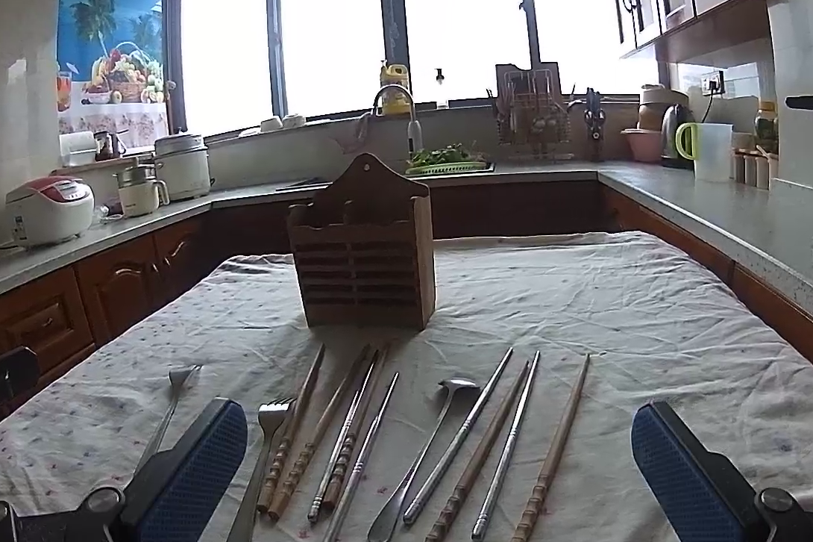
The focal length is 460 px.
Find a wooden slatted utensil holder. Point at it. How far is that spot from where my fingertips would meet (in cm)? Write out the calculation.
Where the fingertips would meet: pixel (441, 395), depth: about 12.9 cm
Wooden slatted utensil holder: pixel (363, 233), depth: about 47.0 cm
Forward = object depth - fingertip depth = 47.0 - 12.9 = 34.1 cm
Right of the fingertips: about -7.8 cm
Down from the fingertips: about -7.3 cm
Distance = sqrt(forward^2 + right^2 + down^2) = sqrt(34.1^2 + (-7.8)^2 + (-7.3)^2) = 35.7 cm
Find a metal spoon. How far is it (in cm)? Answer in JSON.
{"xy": [384, 526], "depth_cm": 22.7}
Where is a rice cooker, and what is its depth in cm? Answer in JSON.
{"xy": [181, 155], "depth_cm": 180.2}
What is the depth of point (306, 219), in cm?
51.2
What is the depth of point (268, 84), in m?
2.220
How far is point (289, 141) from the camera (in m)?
2.103
